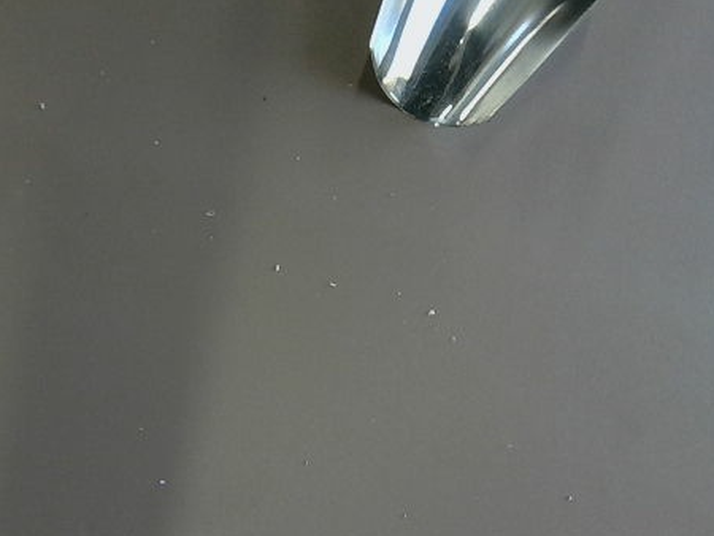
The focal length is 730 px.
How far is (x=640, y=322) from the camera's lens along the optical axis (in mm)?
376

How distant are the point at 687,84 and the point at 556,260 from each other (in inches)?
4.37

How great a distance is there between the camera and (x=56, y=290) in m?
0.36

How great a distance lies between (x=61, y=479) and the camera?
0.36m

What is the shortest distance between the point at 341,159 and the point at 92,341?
0.15 meters

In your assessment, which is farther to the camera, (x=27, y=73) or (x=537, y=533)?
(x=537, y=533)

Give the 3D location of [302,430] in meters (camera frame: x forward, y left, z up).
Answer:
(0.369, 0.028, -0.082)

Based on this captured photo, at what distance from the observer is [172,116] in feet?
1.18

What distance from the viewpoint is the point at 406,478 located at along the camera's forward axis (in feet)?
1.23

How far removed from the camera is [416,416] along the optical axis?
0.37 metres

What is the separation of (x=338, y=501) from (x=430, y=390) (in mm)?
73

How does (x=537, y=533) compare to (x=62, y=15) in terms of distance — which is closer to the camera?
(x=62, y=15)

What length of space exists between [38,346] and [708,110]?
0.35 m

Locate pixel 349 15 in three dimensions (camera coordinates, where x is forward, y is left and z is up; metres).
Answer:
(0.361, 0.004, 0.124)

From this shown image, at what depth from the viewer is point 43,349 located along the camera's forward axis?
360mm

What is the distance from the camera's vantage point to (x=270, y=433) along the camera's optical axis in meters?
0.37

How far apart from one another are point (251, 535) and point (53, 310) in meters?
0.15

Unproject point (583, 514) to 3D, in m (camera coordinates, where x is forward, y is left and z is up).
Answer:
(0.380, -0.117, -0.128)

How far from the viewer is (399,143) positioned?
0.36 m

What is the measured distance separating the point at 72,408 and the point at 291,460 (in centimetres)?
11.1
